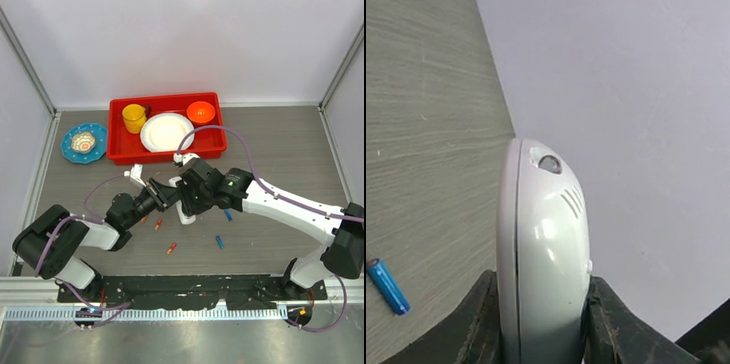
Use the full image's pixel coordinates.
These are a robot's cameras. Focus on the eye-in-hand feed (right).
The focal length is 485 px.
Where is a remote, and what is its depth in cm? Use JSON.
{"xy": [546, 218], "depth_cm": 9.7}
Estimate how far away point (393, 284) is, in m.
0.320
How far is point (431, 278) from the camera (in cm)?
38.7
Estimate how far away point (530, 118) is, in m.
0.737
